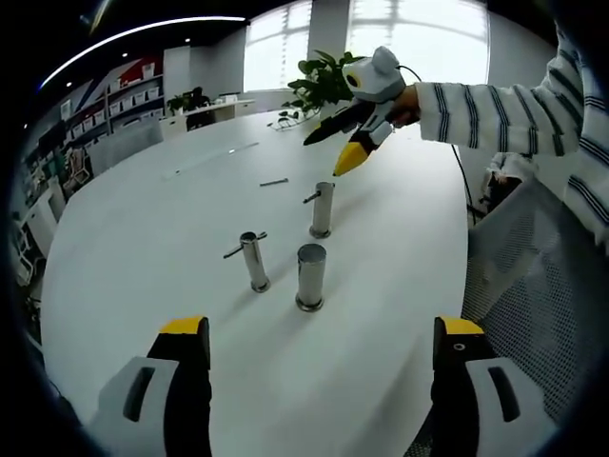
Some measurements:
The spot at pixel (x=421, y=254) sits 23 centimetres from the camera.
Along the camera's viewing axis, the spot at pixel (x=415, y=224) is 28 centimetres out.
The spot at pixel (x=418, y=242) has a depth from the camera of 25 centimetres.
For the spot at pixel (x=164, y=185) versus the spot at pixel (x=149, y=219), the deeper object is the spot at pixel (x=164, y=185).
